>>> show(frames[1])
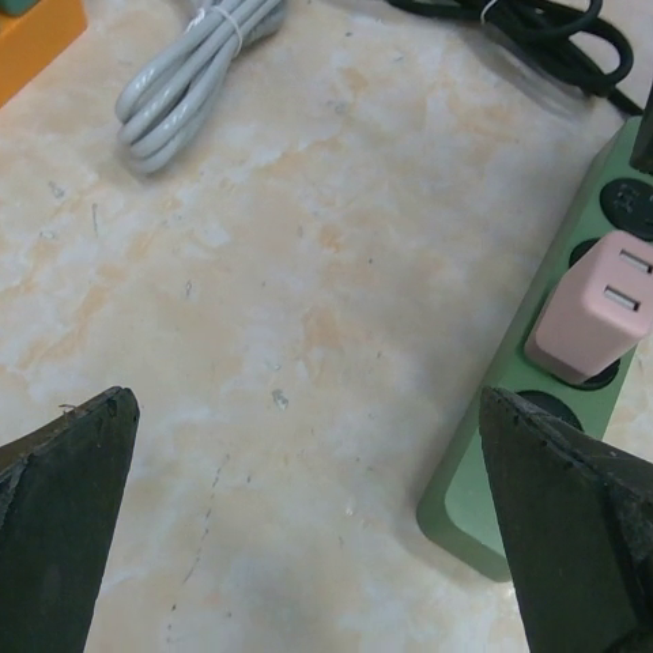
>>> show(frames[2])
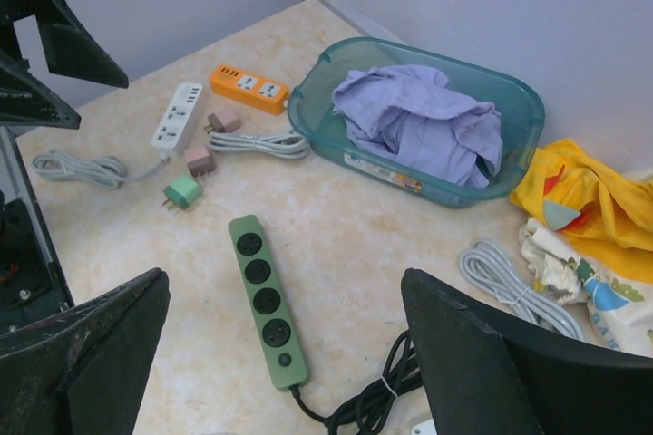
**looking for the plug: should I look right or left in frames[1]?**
Right.

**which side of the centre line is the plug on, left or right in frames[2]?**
Left.

